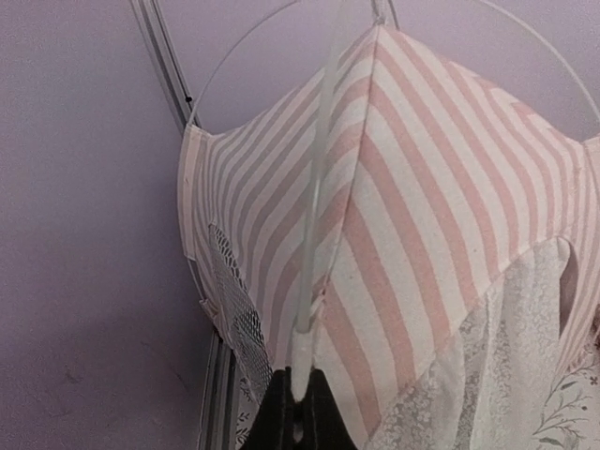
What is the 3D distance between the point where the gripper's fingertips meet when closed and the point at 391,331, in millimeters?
36

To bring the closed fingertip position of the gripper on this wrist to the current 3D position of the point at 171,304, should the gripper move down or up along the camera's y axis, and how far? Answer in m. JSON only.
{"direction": "down", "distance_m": 0.063}

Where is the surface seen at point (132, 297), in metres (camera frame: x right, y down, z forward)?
(-0.190, 0.088, 0.328)

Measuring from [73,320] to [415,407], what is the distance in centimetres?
27.9

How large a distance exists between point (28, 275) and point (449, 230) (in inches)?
11.25

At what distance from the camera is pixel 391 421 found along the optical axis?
0.104 metres

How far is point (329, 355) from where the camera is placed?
9.8 centimetres

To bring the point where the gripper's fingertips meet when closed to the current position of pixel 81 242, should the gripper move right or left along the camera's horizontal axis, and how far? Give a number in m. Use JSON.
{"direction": "left", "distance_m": 0.209}

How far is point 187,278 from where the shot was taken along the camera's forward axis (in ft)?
1.536

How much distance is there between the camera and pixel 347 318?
3.97 inches

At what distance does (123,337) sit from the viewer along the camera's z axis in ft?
0.969

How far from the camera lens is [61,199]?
240 millimetres

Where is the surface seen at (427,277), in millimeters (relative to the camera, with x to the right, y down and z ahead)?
(46, 20, 107)

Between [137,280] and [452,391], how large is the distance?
1.130ft

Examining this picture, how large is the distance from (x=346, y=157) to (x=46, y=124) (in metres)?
0.279

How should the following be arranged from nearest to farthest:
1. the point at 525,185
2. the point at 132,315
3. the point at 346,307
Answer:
the point at 346,307, the point at 525,185, the point at 132,315

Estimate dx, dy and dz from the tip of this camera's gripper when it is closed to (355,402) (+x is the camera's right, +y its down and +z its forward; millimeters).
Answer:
(20, 12, 6)

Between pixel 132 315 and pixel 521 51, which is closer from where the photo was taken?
pixel 132 315

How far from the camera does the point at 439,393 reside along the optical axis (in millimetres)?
108

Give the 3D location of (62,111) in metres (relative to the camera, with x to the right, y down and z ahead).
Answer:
(-0.232, -0.108, 0.244)

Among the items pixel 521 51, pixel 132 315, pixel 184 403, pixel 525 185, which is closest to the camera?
pixel 525 185

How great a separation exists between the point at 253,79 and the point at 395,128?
1.441ft

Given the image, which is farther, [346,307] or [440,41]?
[440,41]

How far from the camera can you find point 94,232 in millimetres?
281

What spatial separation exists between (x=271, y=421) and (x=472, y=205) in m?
0.104

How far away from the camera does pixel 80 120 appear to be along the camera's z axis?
0.890ft

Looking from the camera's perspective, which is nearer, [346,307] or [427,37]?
[346,307]
